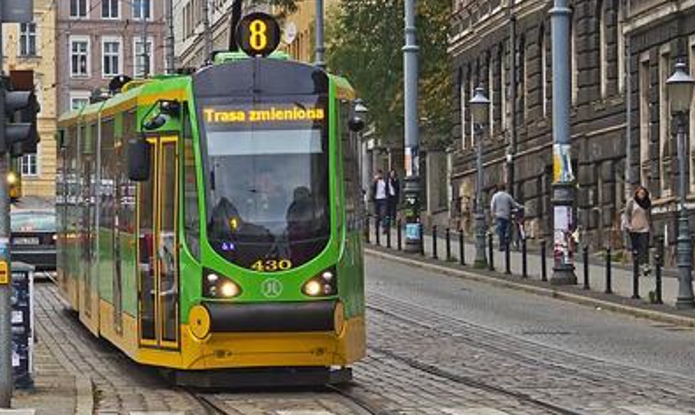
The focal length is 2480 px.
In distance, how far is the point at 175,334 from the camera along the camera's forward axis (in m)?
24.0

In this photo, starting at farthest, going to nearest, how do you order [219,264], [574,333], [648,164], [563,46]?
1. [648,164]
2. [563,46]
3. [574,333]
4. [219,264]

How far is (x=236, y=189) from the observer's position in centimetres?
2394

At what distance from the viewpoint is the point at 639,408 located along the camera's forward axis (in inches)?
891

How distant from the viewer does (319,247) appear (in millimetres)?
23906

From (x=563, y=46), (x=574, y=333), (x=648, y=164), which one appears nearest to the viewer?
(x=574, y=333)

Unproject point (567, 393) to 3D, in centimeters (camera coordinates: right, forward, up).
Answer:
(217, 2460, -183)

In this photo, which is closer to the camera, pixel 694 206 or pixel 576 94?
pixel 694 206

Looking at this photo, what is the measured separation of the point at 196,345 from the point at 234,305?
0.56 meters

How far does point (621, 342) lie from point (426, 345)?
111 inches

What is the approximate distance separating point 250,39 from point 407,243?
107 ft

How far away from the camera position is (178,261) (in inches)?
936

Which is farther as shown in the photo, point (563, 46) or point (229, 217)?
point (563, 46)

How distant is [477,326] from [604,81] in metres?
24.9

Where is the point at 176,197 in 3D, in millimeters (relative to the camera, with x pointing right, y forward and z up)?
(-1655, 23998, 94)

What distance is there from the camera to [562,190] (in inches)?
1807

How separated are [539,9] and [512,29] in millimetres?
4069

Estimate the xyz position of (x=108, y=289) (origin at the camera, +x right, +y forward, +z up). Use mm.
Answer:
(-2705, 27952, -926)

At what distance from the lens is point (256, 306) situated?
2365cm

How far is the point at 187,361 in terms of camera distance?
78.3 ft

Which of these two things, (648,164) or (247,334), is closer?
(247,334)

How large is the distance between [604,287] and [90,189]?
16.7 meters

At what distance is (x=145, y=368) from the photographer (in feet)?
91.5
